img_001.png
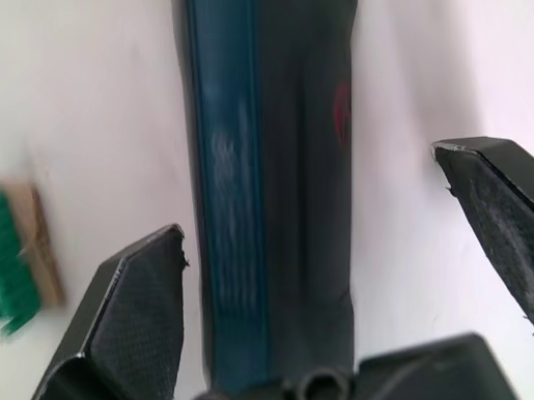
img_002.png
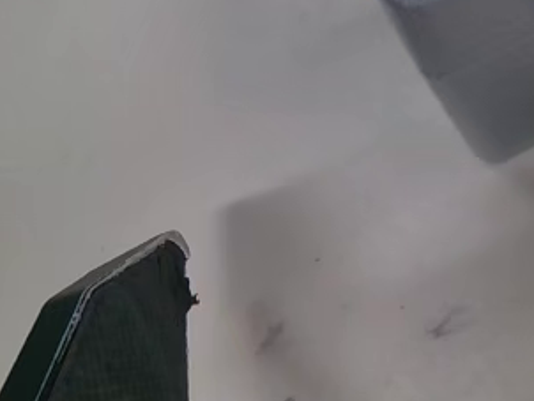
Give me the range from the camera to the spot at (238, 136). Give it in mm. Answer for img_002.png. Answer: 121mm
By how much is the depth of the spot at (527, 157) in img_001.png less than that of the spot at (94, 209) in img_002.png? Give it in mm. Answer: 50mm
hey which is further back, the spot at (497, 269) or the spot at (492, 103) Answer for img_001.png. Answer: The spot at (492, 103)
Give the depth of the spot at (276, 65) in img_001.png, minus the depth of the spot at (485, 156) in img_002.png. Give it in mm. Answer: -24mm
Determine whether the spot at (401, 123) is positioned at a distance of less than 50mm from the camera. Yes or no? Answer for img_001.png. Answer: No
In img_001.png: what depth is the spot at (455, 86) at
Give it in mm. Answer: 105mm
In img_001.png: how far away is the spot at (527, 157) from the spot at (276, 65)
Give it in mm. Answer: 51mm
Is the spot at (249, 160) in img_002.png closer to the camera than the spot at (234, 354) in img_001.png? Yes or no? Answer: No
